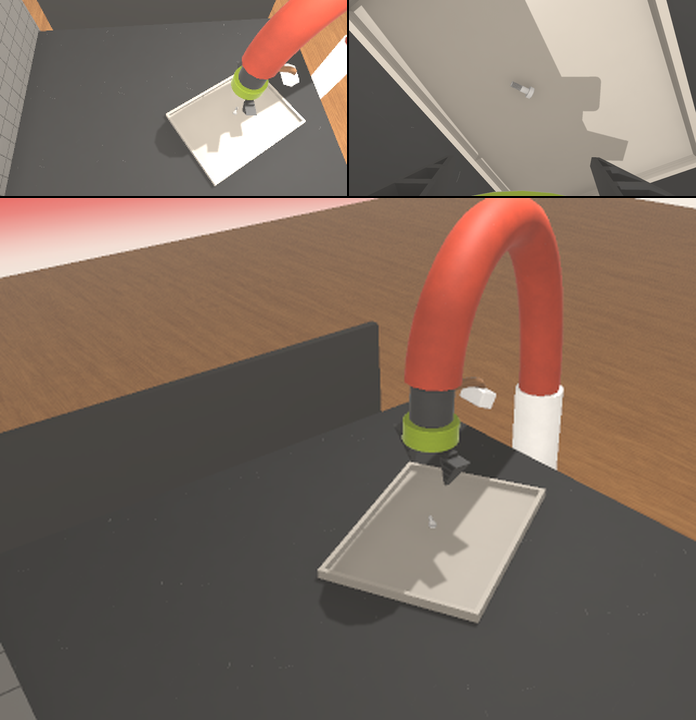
What's the depth of the tray at 574,72 in this frame (cm)?
18.4 centimetres
hey which is further back, the point at 535,124 or the point at 603,64
The point at 535,124
Determine the distance from the bolt at 523,89 to the tray at 574,72. Use cm.
5.0 centimetres
Between the point at 427,13 and the point at 392,130, which is nearer the lens?
The point at 427,13
Estimate the camera's range to the bolt at 523,89. Use cm.
18.4 centimetres
Tell me the distance from the viewpoint to the point at 467,89. Use cm.
19.5 centimetres
